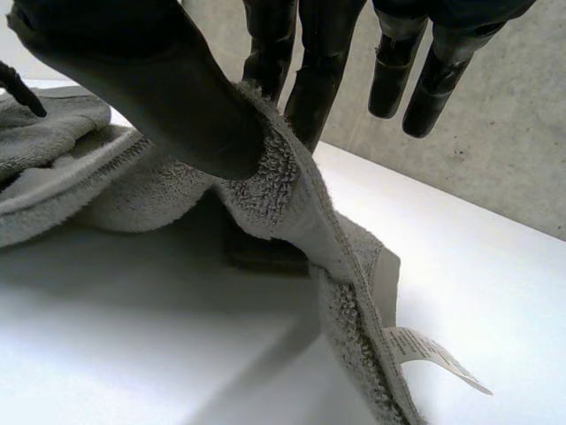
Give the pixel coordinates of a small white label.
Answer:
[433, 354]

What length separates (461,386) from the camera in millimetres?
274

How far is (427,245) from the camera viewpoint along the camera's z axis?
45.4 centimetres

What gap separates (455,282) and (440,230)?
0.402 ft

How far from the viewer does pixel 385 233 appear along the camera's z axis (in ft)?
1.505

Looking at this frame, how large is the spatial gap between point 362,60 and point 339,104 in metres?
0.095

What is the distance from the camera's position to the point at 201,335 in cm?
23.7

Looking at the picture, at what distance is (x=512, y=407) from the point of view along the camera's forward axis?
0.272 metres

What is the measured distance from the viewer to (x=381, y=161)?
28.23 inches

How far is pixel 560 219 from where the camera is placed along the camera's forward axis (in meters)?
0.565

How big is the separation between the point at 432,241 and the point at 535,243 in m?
0.196

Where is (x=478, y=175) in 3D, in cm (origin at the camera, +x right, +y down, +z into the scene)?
(35.5, -6.1, 62.0)

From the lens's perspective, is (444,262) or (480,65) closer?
(444,262)

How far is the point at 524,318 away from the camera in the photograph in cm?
36.5

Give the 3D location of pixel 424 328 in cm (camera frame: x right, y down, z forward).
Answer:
(13.3, 11.0, 32.1)

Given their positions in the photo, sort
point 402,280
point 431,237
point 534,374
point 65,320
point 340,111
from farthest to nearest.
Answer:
point 340,111 → point 431,237 → point 402,280 → point 534,374 → point 65,320

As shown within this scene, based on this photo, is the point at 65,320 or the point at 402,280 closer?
the point at 65,320

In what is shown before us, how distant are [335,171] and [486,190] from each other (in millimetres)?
272
